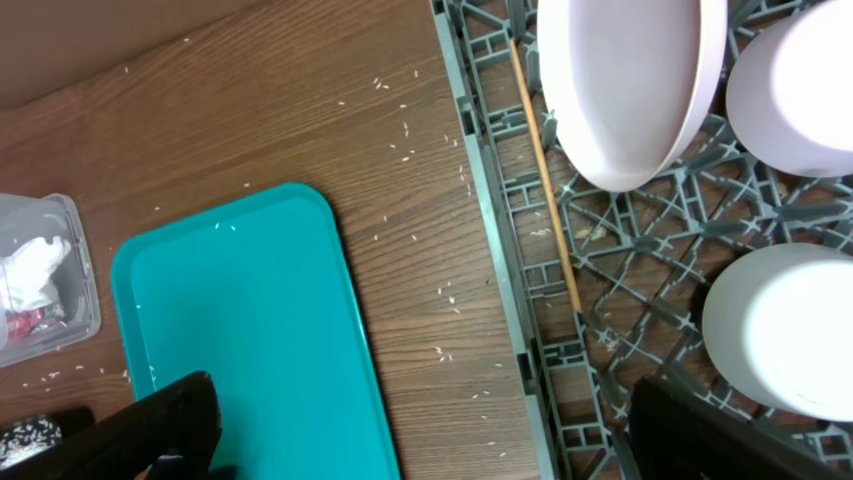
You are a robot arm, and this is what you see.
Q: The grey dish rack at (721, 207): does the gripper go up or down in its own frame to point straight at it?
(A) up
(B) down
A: B
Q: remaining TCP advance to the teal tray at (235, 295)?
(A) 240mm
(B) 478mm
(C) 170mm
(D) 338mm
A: D
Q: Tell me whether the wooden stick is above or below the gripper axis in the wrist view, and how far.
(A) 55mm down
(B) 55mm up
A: B
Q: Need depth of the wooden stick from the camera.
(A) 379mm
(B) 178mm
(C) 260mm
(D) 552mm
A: A
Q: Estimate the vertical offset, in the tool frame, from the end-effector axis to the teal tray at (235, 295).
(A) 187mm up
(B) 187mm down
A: B
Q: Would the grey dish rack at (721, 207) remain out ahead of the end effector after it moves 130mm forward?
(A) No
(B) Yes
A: B
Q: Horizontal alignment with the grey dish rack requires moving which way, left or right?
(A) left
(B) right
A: B
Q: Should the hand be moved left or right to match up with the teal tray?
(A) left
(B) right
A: A
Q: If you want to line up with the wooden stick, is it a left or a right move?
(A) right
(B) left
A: A
